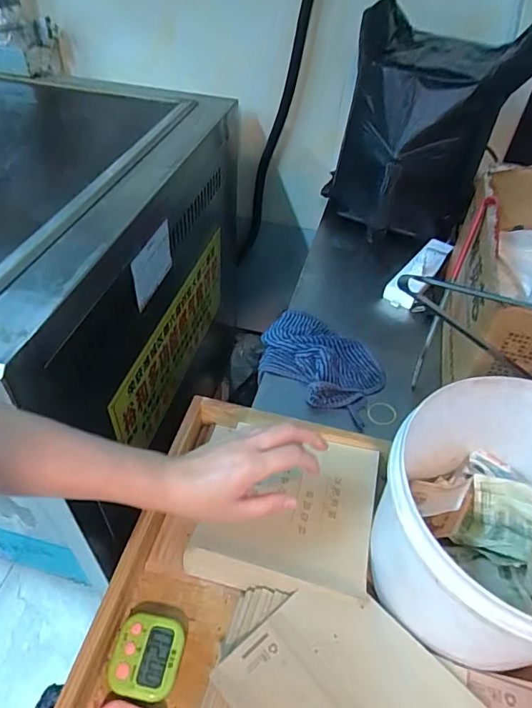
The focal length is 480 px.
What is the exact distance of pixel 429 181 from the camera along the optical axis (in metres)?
0.852

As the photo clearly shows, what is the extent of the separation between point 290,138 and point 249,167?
12.4cm

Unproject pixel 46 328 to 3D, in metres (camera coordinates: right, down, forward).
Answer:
(-0.266, -0.031, 0.571)

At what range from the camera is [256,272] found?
5.149 ft

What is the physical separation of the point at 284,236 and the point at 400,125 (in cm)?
68.9

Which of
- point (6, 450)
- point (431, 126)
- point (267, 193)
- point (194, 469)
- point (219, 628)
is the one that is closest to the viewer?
point (6, 450)

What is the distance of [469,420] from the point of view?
47.3 centimetres

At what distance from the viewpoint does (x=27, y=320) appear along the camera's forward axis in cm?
56.1

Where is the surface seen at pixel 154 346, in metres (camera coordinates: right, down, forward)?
(-0.219, -0.014, 0.927)

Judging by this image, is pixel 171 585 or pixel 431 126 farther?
pixel 431 126

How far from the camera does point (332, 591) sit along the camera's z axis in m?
0.454

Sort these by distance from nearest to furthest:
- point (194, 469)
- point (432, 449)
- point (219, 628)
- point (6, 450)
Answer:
point (6, 450) → point (194, 469) → point (219, 628) → point (432, 449)

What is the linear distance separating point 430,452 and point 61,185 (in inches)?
27.77

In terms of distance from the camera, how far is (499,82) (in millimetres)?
753

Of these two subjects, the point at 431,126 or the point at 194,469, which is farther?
the point at 431,126

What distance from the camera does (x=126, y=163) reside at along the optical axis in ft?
2.823

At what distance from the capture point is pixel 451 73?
0.819 meters

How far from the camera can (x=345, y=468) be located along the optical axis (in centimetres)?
54.6

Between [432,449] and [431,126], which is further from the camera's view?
[431,126]

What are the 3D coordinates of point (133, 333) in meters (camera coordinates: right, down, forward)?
(-0.233, -0.035, 0.829)

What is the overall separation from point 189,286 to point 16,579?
3.002 feet

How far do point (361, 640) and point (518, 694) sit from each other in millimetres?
141

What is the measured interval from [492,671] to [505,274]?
0.579 meters
